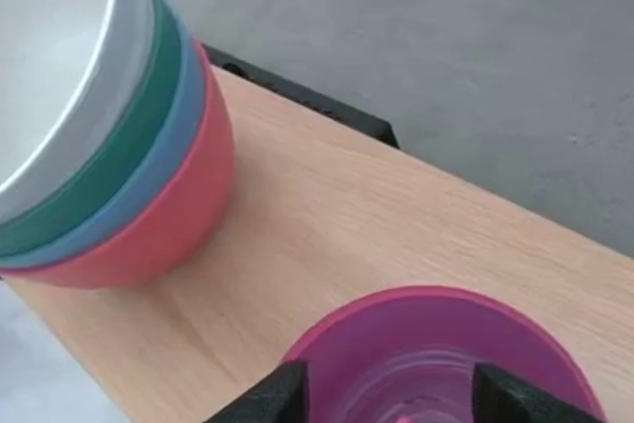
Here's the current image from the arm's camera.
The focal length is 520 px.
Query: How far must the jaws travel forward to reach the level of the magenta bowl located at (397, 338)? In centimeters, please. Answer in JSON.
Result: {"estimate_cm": 9.2}
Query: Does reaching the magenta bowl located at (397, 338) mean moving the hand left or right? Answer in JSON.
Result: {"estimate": "right"}
